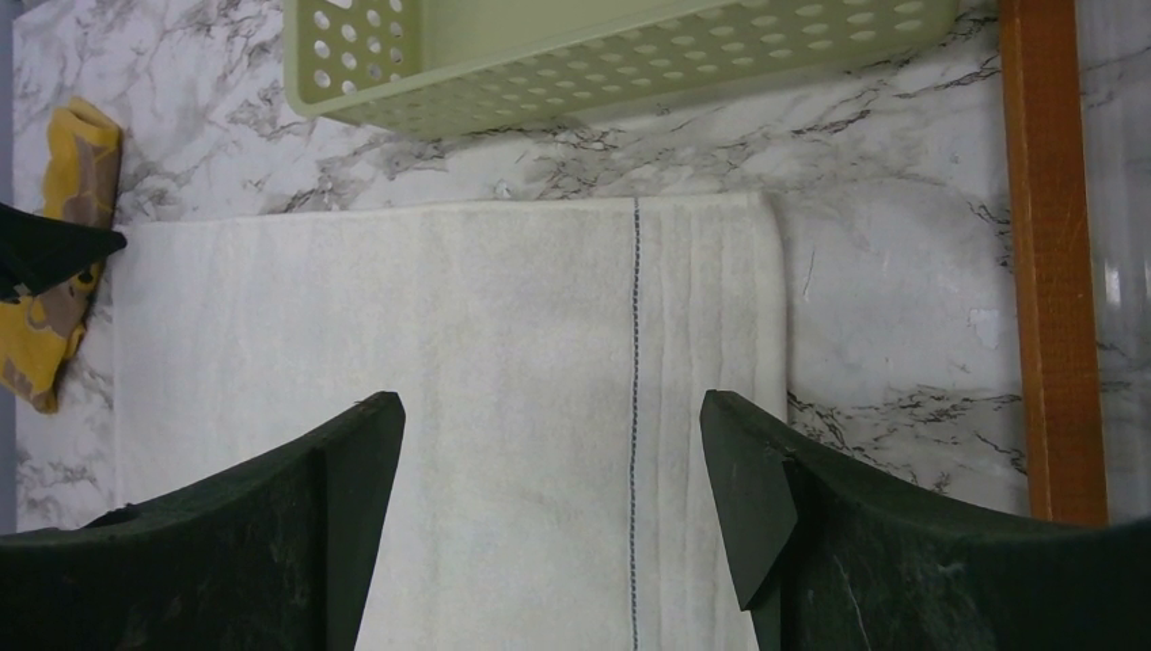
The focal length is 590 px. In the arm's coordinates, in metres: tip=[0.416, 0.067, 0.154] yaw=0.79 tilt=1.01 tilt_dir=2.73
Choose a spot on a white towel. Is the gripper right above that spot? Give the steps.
White towel: at (489, 308)
Going straight down, the gripper lands at: (711, 378)
Error right in the picture ≈ -0.126 m
Error up in the picture ≈ 0.037 m
Picture right, in the arm's axes = (cos(yaw), sin(yaw)) = (cos(0.79), sin(0.79)) = (0.704, 0.710)
Picture up, in the arm's axes = (-sin(yaw), cos(yaw)) = (-0.710, 0.704)
Move = error right × picture right + error up × picture up = -0.126 × (0.704, 0.710) + 0.037 × (-0.710, 0.704) = (-0.115, -0.063) m
New position = tip + move = (0.416, 0.067) + (-0.115, -0.063) = (0.301, 0.004) m
Distance to move = √((-0.115)² + (-0.063)²) = 0.131 m
Lined up (within 0.02 m)? 0.131 ≥ 0.02, so no
